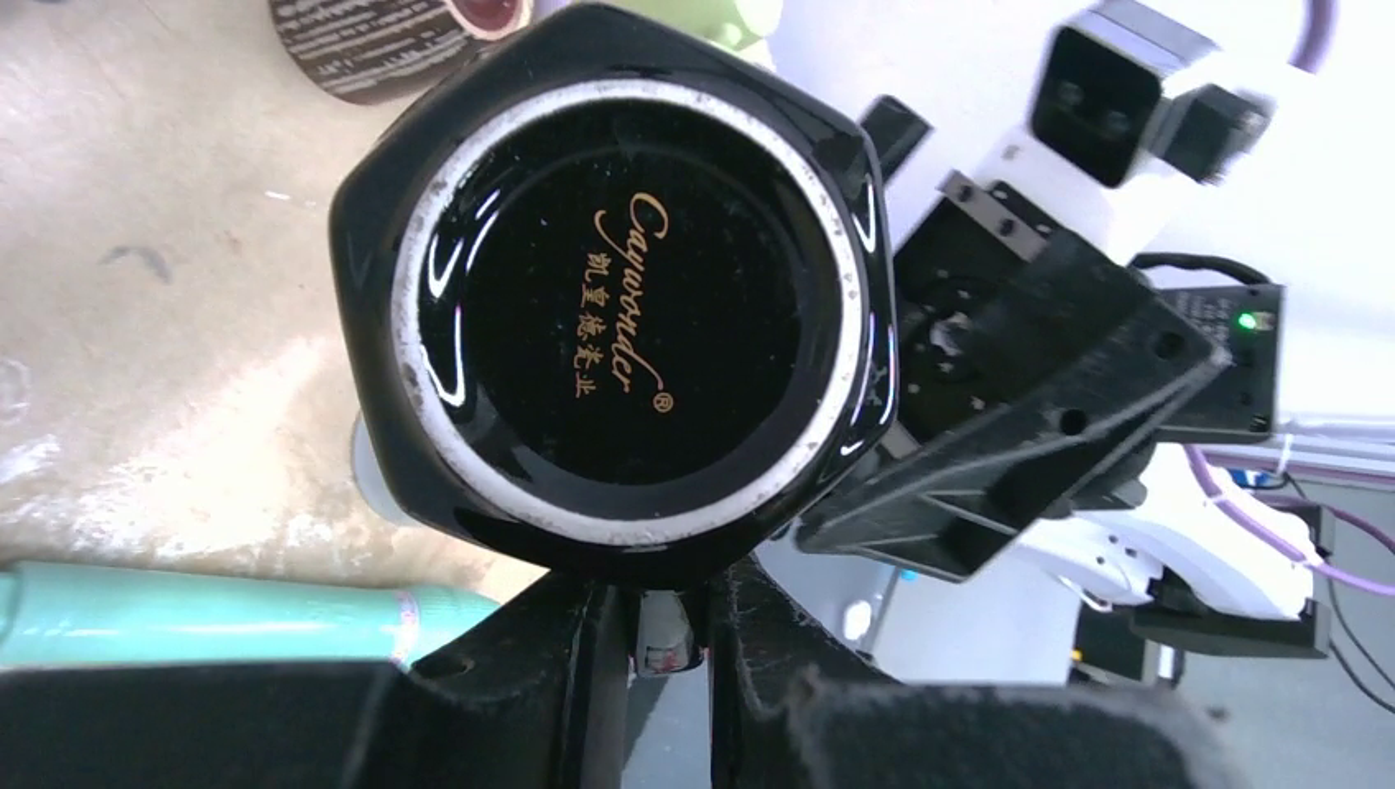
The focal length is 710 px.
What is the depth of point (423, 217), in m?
0.09
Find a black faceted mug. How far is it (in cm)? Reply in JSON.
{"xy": [607, 217], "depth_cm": 9.4}
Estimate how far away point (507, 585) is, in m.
0.42
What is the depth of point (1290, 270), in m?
0.59
